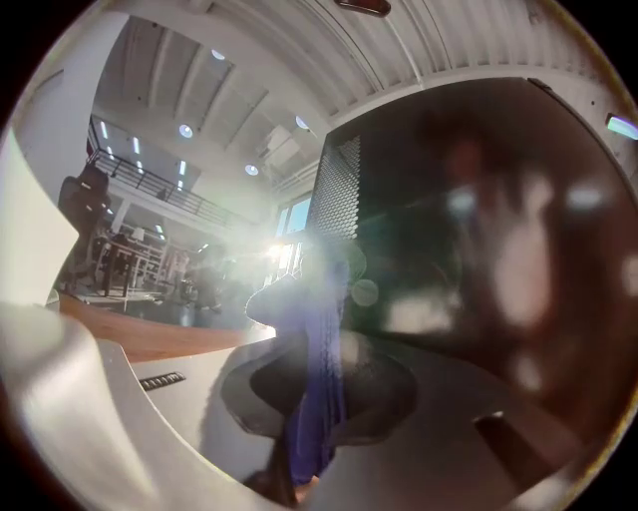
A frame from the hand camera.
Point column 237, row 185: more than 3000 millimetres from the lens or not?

yes

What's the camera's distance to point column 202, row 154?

426.1 centimetres from the camera.

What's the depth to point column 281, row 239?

Estimated at 556.5 centimetres.

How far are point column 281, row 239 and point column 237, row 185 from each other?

About 321.1 centimetres apart.

